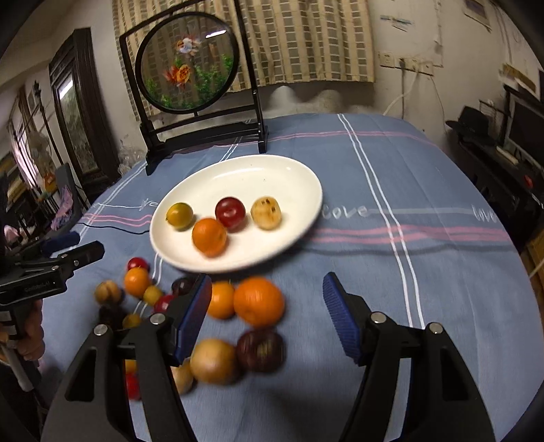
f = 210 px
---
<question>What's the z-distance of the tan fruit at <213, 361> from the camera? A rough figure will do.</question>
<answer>The depth is 135 mm.</answer>
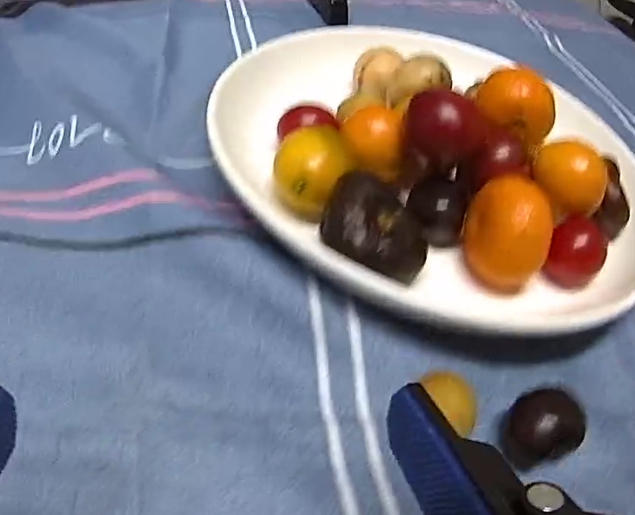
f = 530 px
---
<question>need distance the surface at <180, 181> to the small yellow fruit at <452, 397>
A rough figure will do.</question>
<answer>That's roughly 160 mm.</answer>
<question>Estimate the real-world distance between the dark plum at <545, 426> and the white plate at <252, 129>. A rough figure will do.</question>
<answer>200 mm</answer>
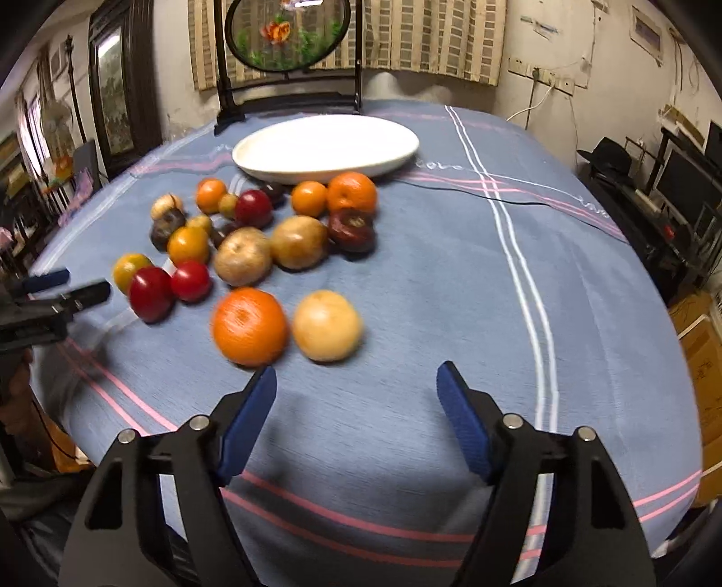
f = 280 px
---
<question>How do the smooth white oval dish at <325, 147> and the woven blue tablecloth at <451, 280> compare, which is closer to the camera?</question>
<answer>The woven blue tablecloth sits closer.</answer>
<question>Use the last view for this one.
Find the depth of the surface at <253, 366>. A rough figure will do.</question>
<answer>151 mm, roughly.</answer>
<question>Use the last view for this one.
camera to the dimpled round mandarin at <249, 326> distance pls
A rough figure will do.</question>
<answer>About 139 mm.</answer>
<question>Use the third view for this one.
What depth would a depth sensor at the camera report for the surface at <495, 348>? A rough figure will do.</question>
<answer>It's roughly 157 mm from the lens.</answer>
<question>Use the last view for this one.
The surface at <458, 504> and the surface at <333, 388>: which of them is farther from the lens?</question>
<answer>The surface at <333, 388> is the more distant one.</answer>
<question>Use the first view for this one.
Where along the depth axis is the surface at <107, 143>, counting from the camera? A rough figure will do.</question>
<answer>Maybe 1164 mm.</answer>
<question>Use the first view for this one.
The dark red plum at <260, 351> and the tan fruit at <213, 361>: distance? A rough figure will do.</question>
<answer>roughly 38 mm</answer>
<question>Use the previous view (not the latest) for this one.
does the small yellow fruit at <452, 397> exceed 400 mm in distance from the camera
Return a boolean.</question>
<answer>false</answer>
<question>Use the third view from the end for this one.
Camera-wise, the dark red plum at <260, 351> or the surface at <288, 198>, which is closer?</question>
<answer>I'd say the dark red plum at <260, 351>.</answer>
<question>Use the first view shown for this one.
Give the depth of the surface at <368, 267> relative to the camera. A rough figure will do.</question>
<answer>I'd say 207 mm.</answer>
